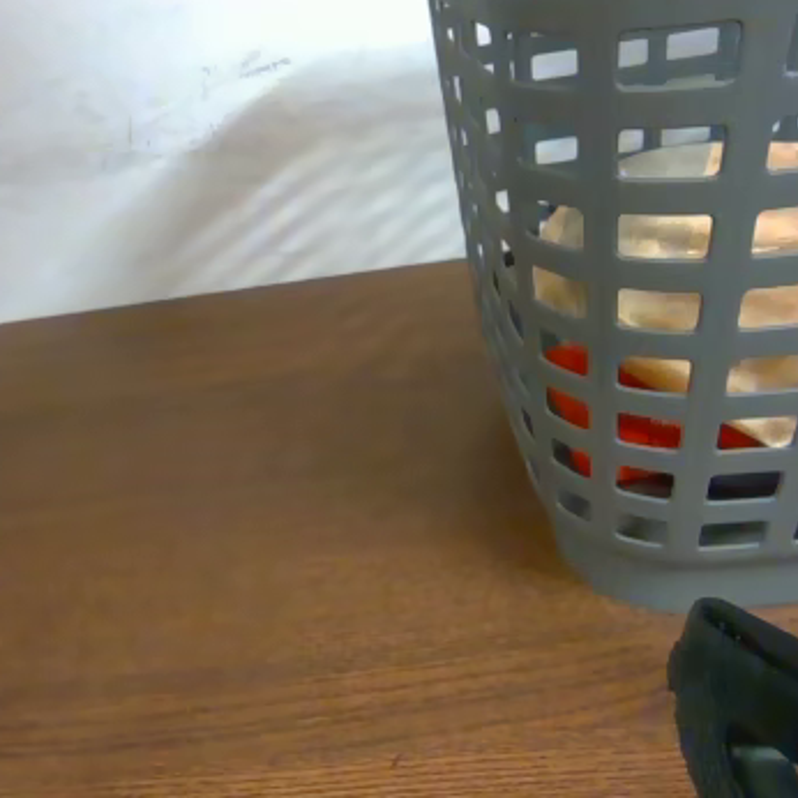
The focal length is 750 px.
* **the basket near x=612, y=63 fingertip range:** 0.16m.
